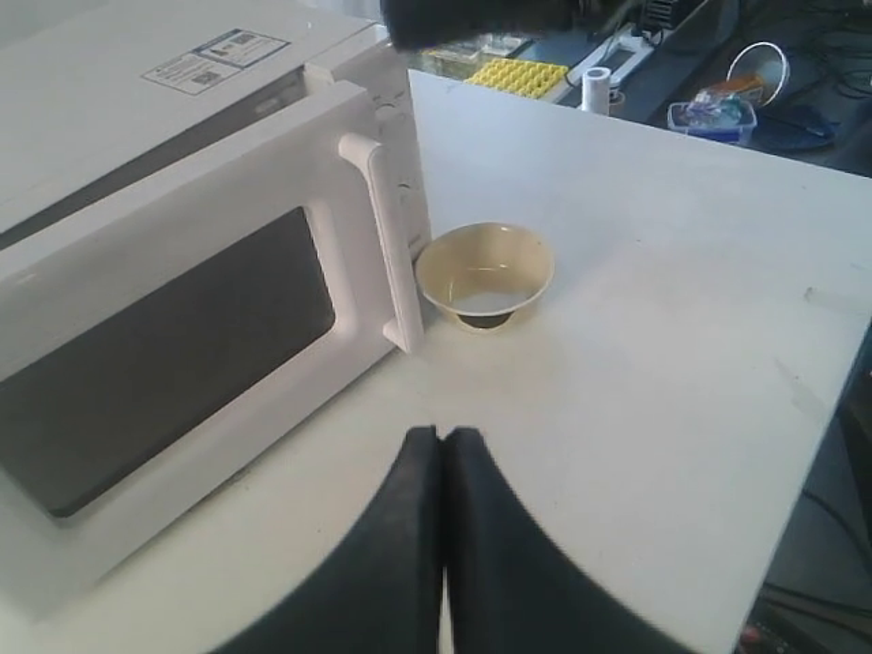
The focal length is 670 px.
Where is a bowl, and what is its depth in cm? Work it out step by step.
Position in the image: (484, 273)
Endpoints: (434, 304), (536, 234)
Span in the image = √((536 − 434)² + (304 − 234)²) = 124 px
Real span ≈ 11.9 cm
Distance = focal length × real span / span in the image = 670 × 11.9 / 124 = 64.3 cm
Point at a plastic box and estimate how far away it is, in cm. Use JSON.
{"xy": [715, 115], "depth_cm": 231.6}
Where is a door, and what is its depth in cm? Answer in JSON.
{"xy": [179, 232], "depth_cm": 39.1}
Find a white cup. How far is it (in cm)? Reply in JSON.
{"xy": [596, 89], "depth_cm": 209.1}
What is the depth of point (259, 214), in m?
0.425
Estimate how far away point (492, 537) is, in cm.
8.1
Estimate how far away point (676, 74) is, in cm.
270.5
